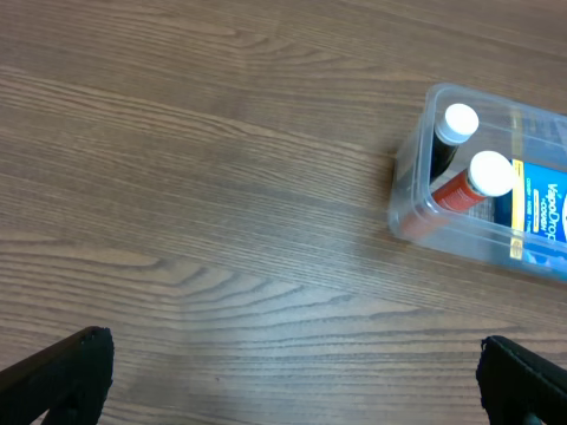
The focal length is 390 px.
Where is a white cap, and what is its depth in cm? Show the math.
Position in the image: (456, 128)
Edges: (442, 139), (472, 108)
Span in the image = sqrt((472 - 442)**2 + (139 - 108)**2) = 43 px
Real span ~ 3.5 cm
Depth = focal length * real span / span in the image = 390 * 3.5 / 43 = 31.7 cm
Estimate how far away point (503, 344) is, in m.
0.086
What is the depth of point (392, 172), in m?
0.420
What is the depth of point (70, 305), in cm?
32.4
